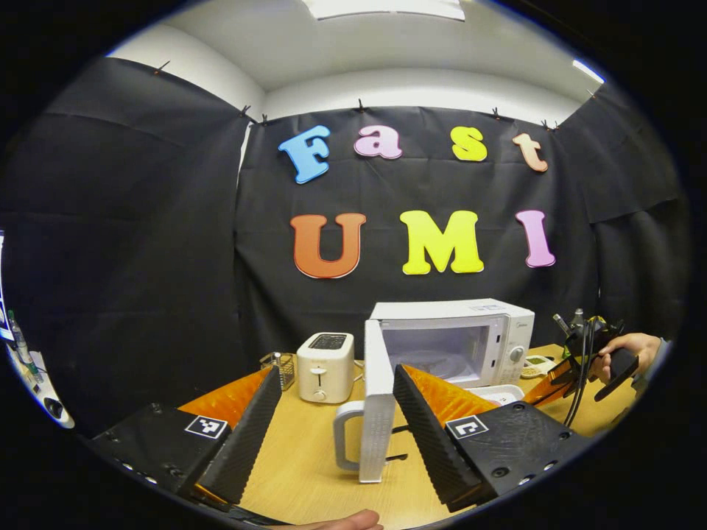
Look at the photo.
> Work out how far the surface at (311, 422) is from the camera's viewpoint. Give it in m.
About 0.386 meters.
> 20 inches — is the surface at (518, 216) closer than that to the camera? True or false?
False.
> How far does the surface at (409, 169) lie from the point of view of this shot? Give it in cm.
About 93.4 centimeters.
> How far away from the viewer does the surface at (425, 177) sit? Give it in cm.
About 92.5 centimeters.
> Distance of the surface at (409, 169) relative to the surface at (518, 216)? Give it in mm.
About 538 millimeters.
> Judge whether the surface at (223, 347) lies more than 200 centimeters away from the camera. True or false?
False.
